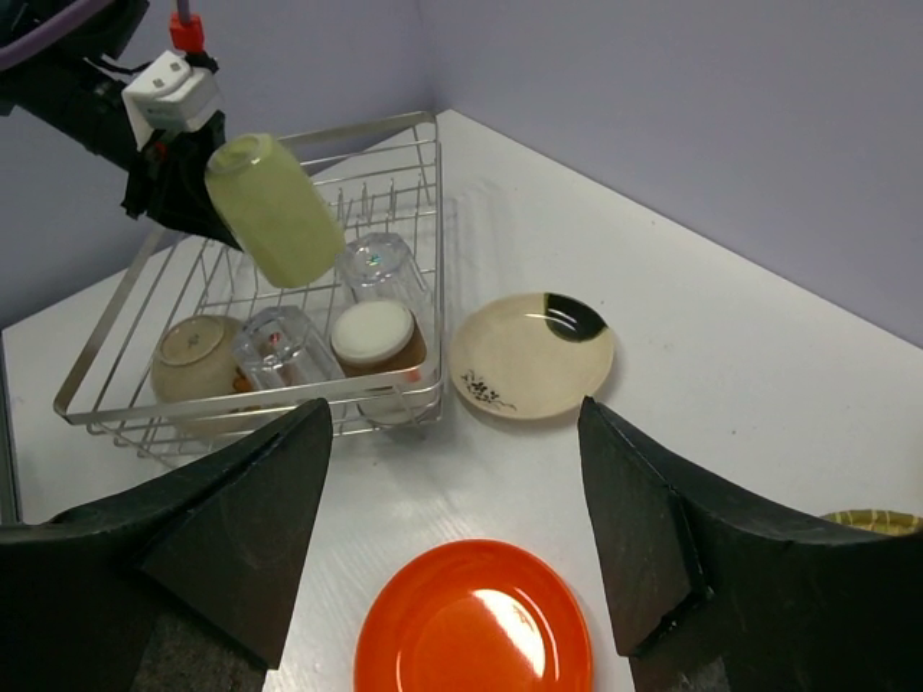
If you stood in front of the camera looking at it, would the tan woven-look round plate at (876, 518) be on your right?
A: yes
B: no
B: no
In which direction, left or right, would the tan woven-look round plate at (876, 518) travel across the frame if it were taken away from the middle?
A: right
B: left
A: right
